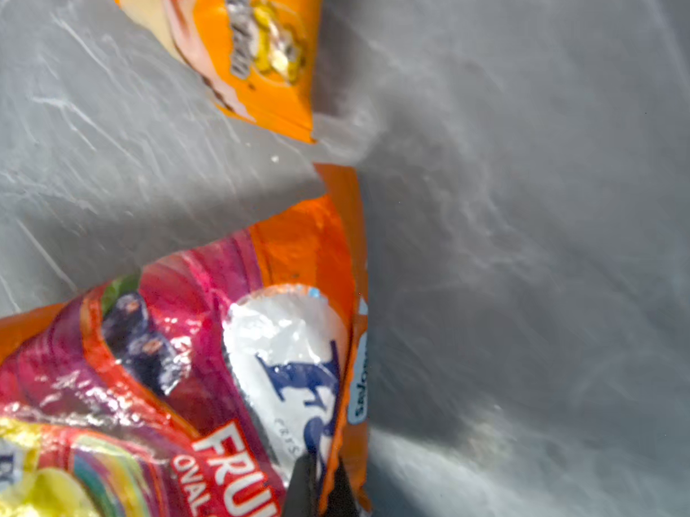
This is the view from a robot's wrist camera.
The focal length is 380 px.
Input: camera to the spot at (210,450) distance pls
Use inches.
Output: 3.4 inches
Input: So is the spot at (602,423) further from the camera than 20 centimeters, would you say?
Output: No
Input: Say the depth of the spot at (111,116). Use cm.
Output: 10.8 centimeters
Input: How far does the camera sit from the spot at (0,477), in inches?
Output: 3.6 inches
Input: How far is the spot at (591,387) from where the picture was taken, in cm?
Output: 9.0 centimeters
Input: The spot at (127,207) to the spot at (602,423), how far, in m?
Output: 0.138 meters
